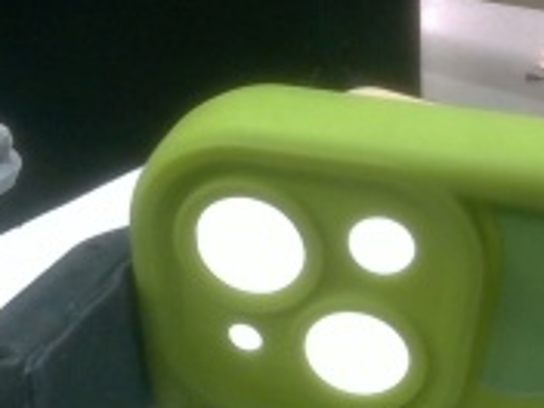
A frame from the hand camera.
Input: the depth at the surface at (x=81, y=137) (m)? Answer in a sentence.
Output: The camera is separated from the surface at (x=81, y=137) by 1.233 m.
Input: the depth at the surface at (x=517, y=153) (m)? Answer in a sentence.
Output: The camera is separated from the surface at (x=517, y=153) by 0.069 m.
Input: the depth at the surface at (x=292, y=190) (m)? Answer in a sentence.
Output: The camera is separated from the surface at (x=292, y=190) by 0.076 m.
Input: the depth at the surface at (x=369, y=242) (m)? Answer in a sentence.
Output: The camera is separated from the surface at (x=369, y=242) by 0.075 m.
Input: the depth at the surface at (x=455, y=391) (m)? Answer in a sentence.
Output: The camera is separated from the surface at (x=455, y=391) by 0.077 m.
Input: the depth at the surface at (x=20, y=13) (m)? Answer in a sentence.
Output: The camera is separated from the surface at (x=20, y=13) by 1.108 m.
